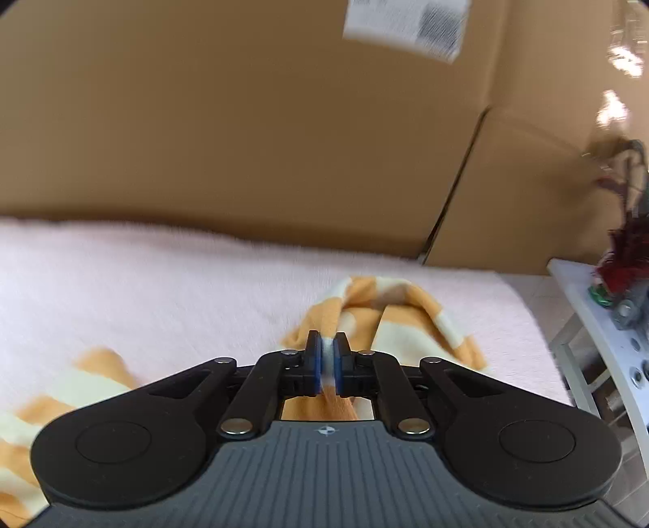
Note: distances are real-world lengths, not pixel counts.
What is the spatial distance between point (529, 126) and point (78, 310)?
0.406 metres

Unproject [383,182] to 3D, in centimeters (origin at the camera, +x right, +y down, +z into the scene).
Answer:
(3.7, -6.4, 21.3)

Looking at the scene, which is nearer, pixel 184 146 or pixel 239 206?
pixel 184 146

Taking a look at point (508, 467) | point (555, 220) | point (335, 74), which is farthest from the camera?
point (555, 220)

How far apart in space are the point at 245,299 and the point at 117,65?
8.26 inches

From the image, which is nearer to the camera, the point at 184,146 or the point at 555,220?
the point at 184,146

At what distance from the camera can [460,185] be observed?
21.2cm

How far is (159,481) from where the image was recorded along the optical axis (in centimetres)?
3.9

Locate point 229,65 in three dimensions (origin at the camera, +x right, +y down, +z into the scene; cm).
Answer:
(-6.4, -12.9, 15.1)

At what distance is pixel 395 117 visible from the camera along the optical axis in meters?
0.178

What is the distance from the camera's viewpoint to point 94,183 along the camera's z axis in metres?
0.202

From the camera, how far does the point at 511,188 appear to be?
211 millimetres

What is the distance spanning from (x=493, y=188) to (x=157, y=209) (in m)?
0.278

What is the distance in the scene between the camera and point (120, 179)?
20.2cm

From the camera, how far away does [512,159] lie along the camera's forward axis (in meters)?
0.194

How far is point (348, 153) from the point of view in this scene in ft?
0.645

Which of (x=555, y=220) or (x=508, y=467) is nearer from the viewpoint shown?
(x=508, y=467)

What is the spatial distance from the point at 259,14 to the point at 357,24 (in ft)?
0.193

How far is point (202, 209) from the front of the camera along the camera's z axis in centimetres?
22.8

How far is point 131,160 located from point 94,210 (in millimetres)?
80

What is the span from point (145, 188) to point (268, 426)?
8.93 inches

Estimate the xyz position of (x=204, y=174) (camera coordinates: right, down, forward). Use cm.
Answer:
(-9.5, -7.2, 20.6)

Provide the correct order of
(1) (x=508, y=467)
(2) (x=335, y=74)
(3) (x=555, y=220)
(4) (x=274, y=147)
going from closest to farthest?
(1) (x=508, y=467), (2) (x=335, y=74), (4) (x=274, y=147), (3) (x=555, y=220)
